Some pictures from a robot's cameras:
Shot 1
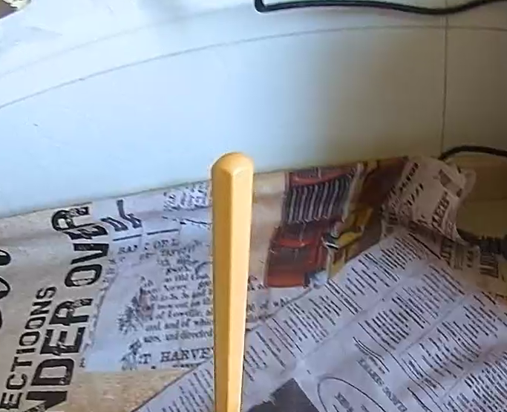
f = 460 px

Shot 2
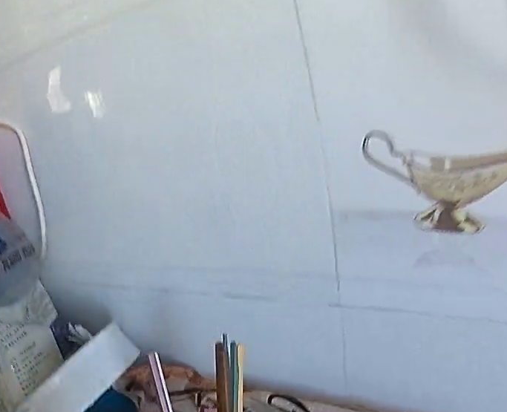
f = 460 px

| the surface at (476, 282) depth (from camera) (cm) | 34.7 |
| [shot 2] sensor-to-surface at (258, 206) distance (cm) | 41.3 |
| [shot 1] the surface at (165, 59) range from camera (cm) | 35.7 |
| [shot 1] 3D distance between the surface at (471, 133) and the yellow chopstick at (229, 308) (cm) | 37.4 |
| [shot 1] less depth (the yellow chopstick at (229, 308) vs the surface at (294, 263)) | yellow chopstick at (229, 308) |
